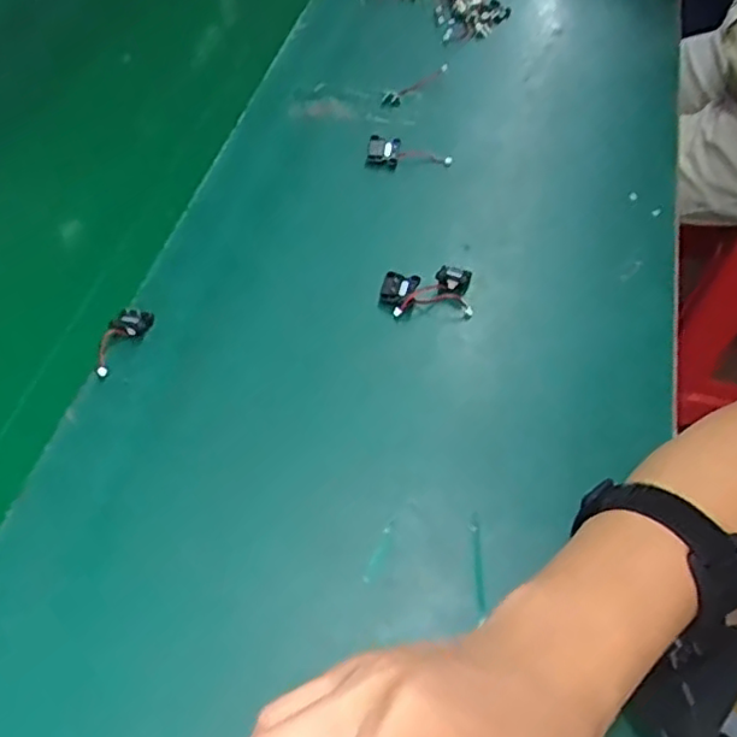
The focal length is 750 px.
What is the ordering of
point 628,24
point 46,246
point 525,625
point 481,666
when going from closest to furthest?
point 481,666
point 525,625
point 46,246
point 628,24

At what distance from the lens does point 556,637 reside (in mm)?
263

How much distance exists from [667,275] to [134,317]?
342 millimetres

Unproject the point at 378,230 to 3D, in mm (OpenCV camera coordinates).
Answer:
(7, -96, 523)

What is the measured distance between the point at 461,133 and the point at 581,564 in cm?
46.0

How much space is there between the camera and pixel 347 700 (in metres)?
0.23

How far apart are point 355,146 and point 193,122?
13.8 centimetres

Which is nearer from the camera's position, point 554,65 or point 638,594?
point 638,594

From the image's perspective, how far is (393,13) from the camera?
703 millimetres

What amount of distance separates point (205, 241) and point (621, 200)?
306mm

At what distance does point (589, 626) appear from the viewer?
0.887 feet

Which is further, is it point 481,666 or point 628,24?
point 628,24

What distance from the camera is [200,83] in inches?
24.97

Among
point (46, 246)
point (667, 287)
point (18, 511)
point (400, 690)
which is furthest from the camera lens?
point (46, 246)

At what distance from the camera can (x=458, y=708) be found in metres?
0.21

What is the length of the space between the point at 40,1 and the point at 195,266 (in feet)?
1.30

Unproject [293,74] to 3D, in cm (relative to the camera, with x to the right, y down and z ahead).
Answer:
(-6.3, -24.7, 62.8)

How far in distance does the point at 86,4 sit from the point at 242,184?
31.6 cm

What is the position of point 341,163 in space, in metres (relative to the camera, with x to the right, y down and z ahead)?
(-0.020, -0.153, 0.559)

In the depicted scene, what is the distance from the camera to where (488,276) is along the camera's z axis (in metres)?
0.50

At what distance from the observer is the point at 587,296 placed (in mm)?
492

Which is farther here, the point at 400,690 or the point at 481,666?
the point at 481,666

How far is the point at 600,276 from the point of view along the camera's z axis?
0.51m
